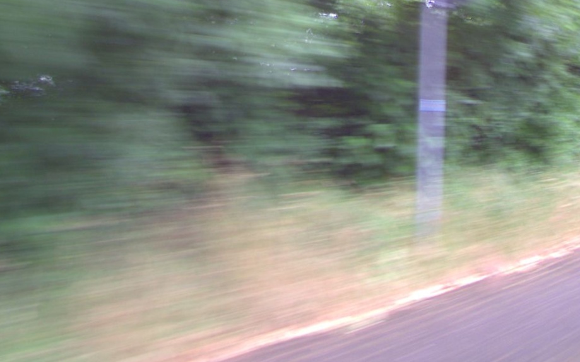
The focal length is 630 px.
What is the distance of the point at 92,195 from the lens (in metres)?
4.75

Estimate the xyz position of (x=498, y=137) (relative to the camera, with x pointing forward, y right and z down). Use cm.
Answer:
(970, 318, -66)

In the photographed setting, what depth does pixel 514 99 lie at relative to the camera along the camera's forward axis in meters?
9.16

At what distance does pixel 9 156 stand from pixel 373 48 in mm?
4619

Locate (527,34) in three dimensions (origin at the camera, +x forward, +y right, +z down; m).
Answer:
(8.34, 3.14, -1.89)

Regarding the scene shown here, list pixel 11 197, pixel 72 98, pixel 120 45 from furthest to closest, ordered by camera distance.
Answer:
1. pixel 120 45
2. pixel 72 98
3. pixel 11 197

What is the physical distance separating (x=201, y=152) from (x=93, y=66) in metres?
2.43

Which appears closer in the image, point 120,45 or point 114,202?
point 120,45

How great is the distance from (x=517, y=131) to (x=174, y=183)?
18.6 feet

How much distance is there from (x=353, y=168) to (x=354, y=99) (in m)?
0.95

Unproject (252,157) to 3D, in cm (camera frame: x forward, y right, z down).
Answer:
(632, -38, -24)

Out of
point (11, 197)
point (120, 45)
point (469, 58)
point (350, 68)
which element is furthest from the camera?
point (469, 58)

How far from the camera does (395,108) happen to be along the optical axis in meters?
7.61

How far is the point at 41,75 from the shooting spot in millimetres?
3793

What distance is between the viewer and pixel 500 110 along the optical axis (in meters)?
8.07

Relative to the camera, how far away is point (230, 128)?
6.34 meters

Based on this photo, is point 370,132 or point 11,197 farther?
point 370,132

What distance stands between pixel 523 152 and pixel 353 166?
309 cm

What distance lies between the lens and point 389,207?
785cm

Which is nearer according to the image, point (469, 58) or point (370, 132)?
point (370, 132)

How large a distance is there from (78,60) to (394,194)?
16.3 ft

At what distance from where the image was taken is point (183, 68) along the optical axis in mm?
4461

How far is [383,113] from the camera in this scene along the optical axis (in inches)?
320
